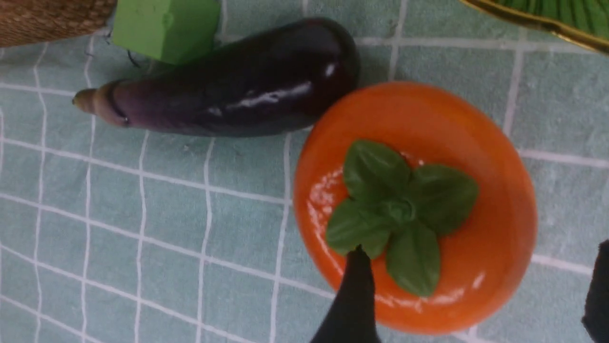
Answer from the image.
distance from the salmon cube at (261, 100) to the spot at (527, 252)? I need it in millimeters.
not in this picture

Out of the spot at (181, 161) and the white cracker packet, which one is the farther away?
no white cracker packet in this image

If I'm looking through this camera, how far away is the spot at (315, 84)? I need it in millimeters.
~171 mm

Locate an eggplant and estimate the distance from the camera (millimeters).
(238, 86), 187 mm

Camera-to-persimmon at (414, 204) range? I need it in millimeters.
~138 mm

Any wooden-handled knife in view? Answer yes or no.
no

